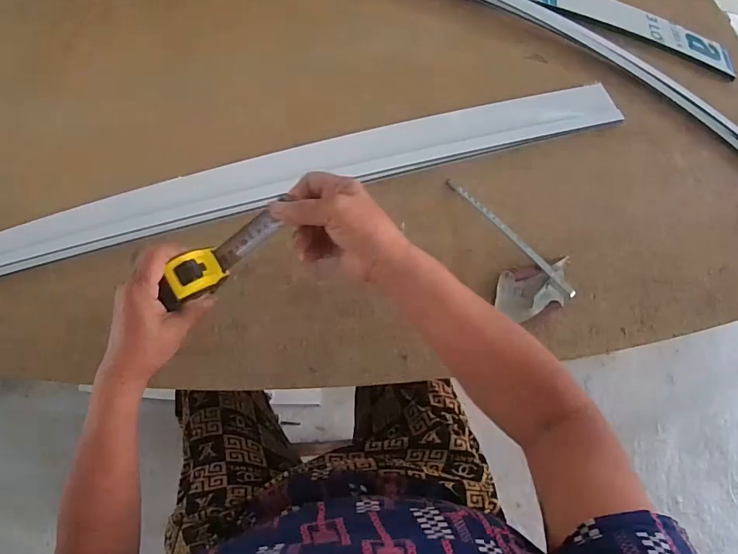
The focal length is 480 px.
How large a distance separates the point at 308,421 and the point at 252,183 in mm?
697

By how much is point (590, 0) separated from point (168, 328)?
83.6 cm

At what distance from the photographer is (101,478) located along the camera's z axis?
326mm

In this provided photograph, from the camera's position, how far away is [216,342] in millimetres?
509

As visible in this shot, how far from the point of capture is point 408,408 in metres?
0.543

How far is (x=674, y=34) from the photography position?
67.4 cm

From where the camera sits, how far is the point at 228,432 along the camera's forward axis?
0.555 m

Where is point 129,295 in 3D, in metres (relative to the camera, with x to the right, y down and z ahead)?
(-0.203, 0.020, 0.371)

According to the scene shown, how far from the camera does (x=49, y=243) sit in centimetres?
45.8

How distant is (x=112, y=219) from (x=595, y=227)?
579 mm

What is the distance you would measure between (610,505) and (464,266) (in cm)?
31.2

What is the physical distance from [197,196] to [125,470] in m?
0.283

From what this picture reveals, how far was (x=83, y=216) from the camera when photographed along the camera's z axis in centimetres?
45.5

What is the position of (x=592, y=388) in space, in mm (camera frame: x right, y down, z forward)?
(573, 295, 1104)

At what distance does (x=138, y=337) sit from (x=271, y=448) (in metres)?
0.272

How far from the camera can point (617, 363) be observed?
1.138 m

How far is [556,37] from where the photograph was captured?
65.4 cm

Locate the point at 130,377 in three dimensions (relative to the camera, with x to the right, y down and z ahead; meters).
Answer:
(-0.201, 0.092, 0.366)
